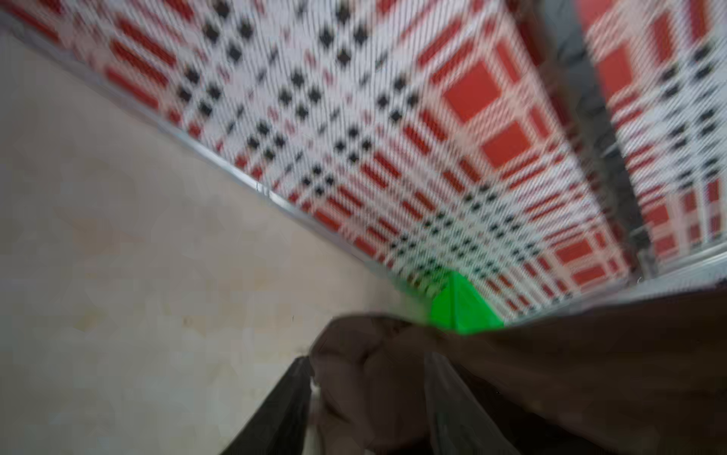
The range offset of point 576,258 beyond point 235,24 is 31.2 centimetres.
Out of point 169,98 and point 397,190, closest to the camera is point 169,98.
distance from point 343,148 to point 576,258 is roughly 63.3 centimetres
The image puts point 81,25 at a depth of 32.5 centimetres.
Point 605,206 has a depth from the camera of 53.1 centimetres.
